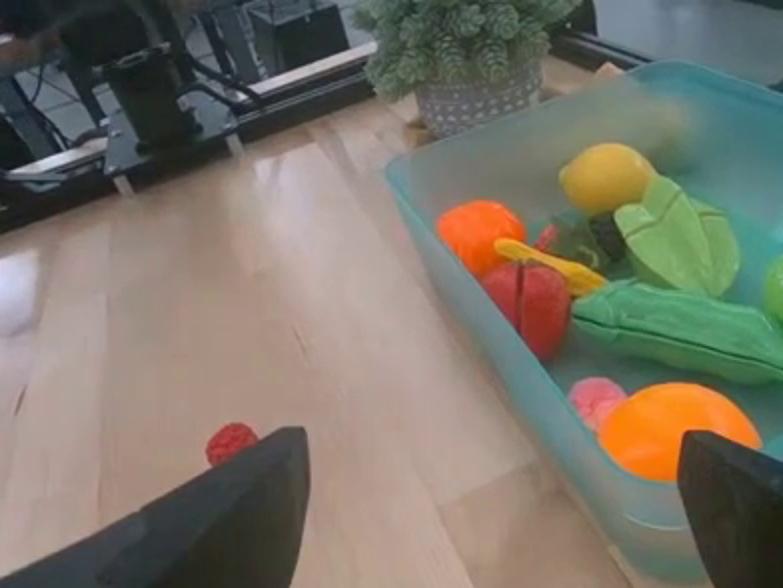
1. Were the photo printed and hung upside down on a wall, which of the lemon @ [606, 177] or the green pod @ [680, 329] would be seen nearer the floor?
the lemon
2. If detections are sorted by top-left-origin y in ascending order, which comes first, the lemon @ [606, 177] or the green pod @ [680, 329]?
the lemon
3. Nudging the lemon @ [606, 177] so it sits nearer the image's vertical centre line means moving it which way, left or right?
left
